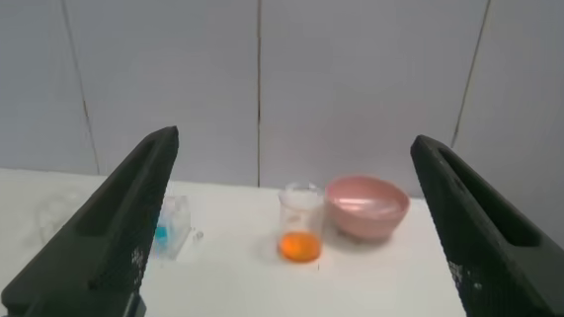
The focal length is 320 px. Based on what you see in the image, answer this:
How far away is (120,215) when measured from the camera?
0.258ft

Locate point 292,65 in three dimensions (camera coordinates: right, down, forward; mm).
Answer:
(21, -180, 623)

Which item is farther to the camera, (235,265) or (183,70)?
(183,70)

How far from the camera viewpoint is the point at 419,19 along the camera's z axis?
1.893ft

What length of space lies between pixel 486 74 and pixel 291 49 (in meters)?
0.366

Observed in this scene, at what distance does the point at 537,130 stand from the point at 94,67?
0.910 m

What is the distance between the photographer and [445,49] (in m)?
0.595

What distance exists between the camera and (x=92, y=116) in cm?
70.4

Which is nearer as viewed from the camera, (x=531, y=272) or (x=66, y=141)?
(x=531, y=272)

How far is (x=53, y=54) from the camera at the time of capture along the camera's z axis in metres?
0.650

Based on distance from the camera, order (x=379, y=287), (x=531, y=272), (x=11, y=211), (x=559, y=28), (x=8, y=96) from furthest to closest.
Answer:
(x=8, y=96)
(x=11, y=211)
(x=559, y=28)
(x=379, y=287)
(x=531, y=272)

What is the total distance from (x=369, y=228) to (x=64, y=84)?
696 millimetres

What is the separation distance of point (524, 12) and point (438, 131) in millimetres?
243

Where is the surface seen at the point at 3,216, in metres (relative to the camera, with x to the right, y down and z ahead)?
(-0.559, 0.117, 0.613)

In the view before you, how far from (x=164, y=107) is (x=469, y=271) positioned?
68.1cm

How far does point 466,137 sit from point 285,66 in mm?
393

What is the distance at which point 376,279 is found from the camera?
49.8 centimetres

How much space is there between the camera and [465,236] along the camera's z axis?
8.9 centimetres

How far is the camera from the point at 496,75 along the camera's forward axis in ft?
2.000

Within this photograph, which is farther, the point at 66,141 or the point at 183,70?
the point at 66,141

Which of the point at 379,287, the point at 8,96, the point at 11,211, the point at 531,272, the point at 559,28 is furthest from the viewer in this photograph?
the point at 8,96

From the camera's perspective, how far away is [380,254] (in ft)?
1.801

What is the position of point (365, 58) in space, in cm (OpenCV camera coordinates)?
(15.8, -18.8, 61.0)
